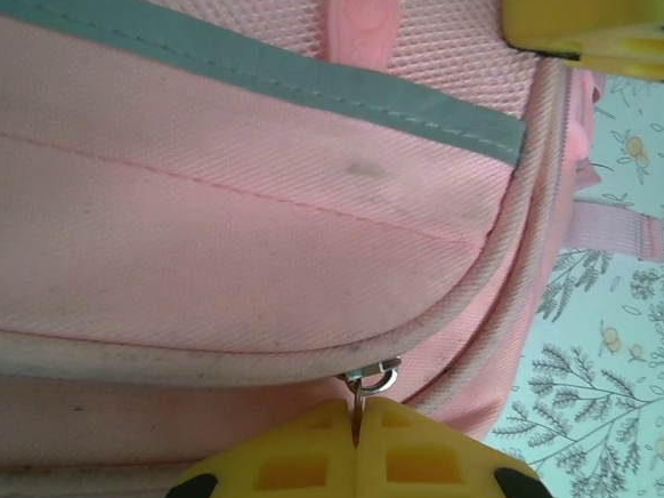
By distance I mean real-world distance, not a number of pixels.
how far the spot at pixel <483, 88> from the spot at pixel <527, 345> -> ~0.175 m
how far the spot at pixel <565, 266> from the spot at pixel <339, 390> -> ~0.189 m
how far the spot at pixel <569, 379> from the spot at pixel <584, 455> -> ~0.040 m
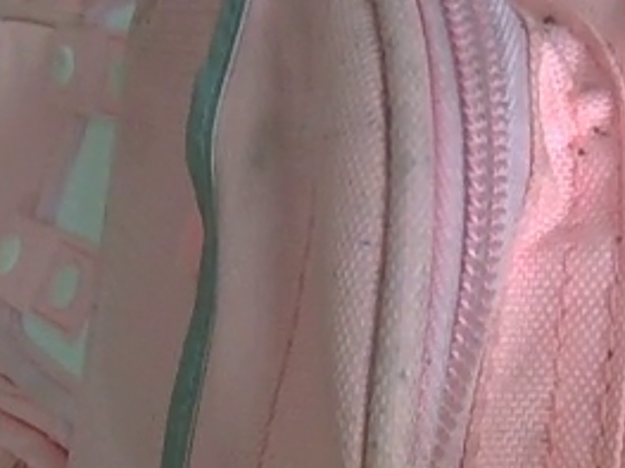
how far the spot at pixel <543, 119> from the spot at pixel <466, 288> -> ~0.027 m
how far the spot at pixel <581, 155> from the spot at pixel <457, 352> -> ~0.034 m
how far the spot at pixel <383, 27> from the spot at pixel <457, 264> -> ~0.028 m
